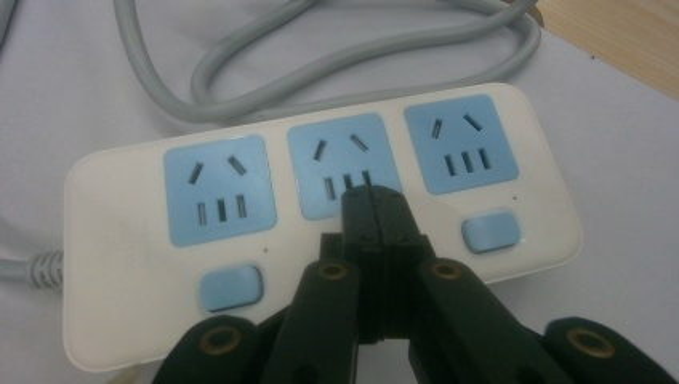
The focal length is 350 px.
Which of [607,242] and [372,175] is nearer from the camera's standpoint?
[372,175]

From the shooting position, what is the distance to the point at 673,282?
14.2 cm

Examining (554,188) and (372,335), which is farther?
(554,188)

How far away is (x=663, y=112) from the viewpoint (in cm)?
16.6

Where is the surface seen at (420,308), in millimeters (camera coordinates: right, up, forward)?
(16, -24, 70)

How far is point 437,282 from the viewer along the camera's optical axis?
67 mm

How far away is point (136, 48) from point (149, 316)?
91mm

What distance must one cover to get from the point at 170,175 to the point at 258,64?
2.93 inches

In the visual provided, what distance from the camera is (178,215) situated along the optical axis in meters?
0.111

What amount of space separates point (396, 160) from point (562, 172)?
88mm

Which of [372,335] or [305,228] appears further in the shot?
[305,228]

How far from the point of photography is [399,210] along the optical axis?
3.38 inches

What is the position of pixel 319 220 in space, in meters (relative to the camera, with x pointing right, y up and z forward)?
(-0.006, -0.009, 0.112)

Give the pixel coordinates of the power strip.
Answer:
[317,229]

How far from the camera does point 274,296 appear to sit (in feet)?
0.345

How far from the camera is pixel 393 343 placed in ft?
0.426

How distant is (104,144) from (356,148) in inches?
4.33

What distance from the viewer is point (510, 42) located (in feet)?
0.569
